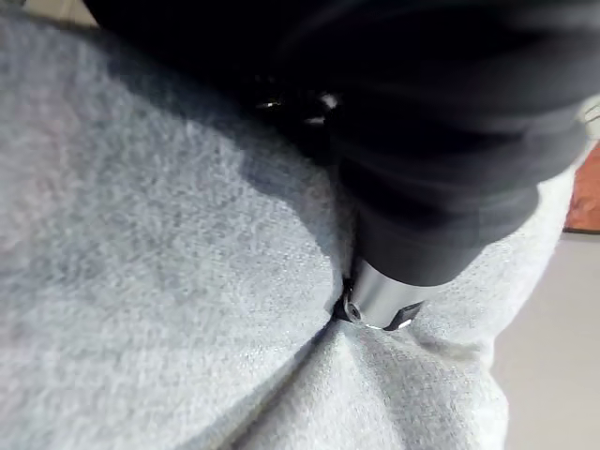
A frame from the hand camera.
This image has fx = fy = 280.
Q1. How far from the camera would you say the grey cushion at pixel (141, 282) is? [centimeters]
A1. It's roughly 6.3 centimeters from the lens.

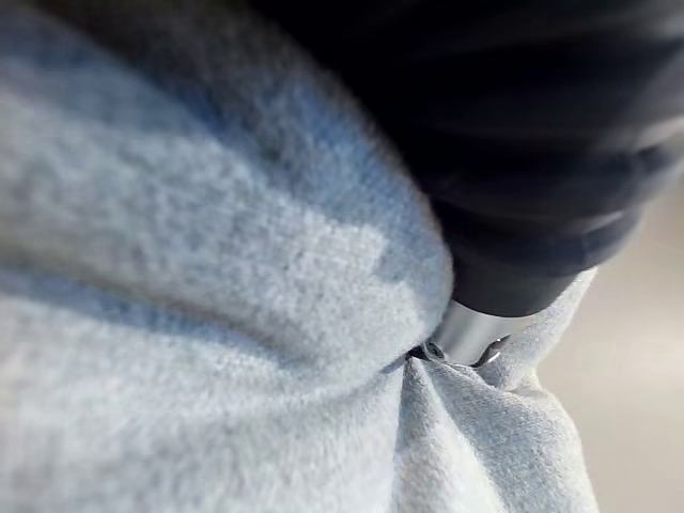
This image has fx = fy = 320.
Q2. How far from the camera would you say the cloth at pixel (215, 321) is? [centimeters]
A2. It's roughly 5.9 centimeters from the lens.

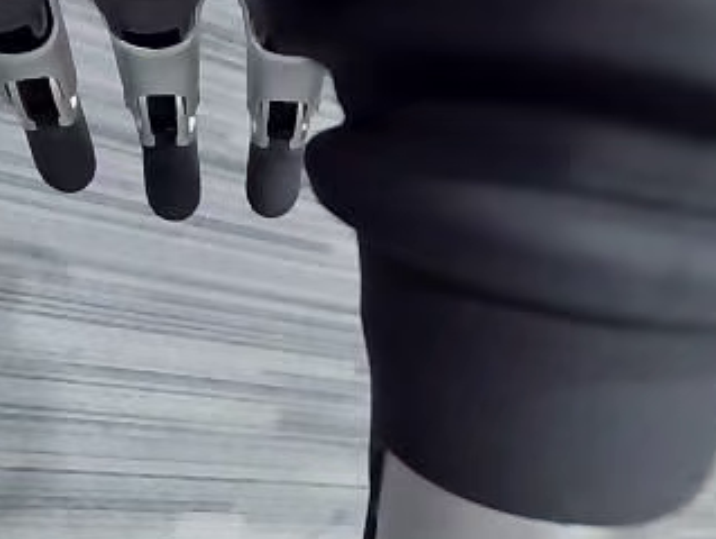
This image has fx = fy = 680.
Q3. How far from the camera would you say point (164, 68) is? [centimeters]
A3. It's roughly 14.7 centimeters from the lens.

